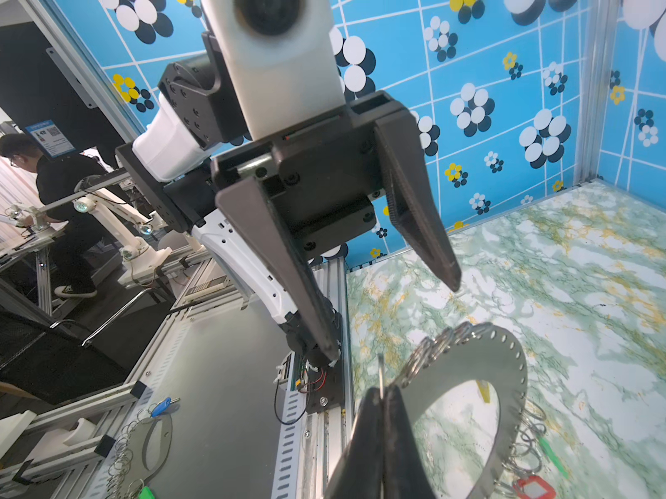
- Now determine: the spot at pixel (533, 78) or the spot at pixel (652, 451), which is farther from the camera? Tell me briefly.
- the spot at pixel (533, 78)
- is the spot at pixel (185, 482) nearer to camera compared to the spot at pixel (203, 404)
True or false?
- true
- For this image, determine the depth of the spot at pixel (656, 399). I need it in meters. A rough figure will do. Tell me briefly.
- 0.30 m or so.
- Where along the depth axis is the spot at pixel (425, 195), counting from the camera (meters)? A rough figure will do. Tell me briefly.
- 0.13 m.
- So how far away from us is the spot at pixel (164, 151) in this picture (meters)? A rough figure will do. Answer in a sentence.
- Its depth is about 0.38 m.
